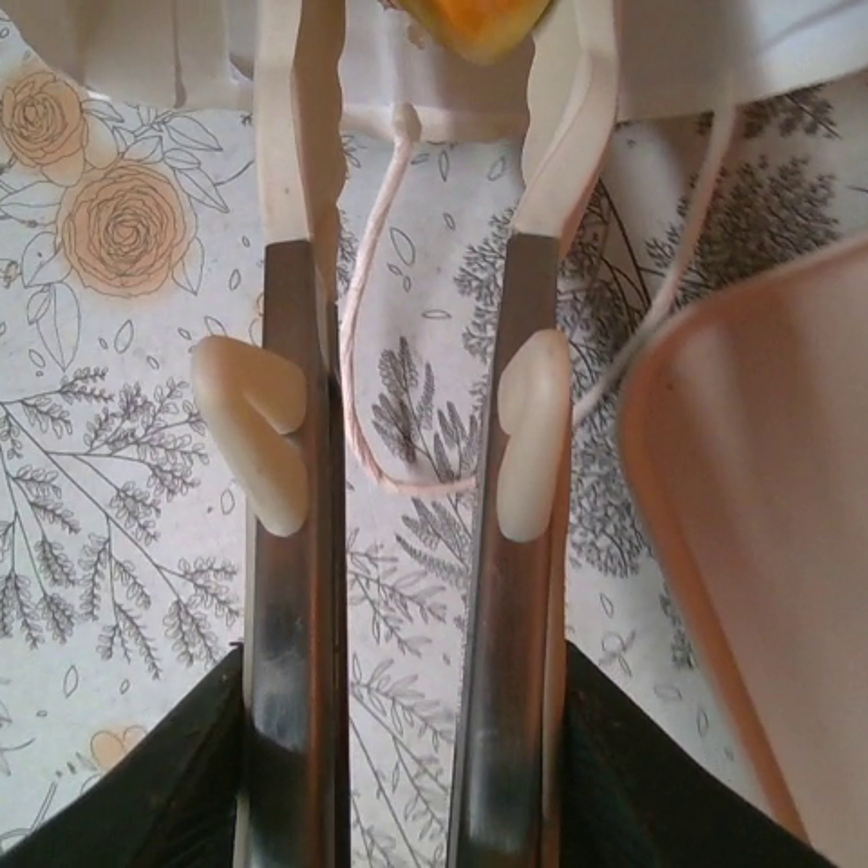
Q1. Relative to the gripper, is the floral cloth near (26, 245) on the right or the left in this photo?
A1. left

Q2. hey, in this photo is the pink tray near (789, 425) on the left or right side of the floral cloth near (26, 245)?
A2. right

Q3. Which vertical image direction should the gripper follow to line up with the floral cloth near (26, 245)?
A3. up

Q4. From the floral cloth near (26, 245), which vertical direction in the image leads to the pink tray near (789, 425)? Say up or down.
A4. down

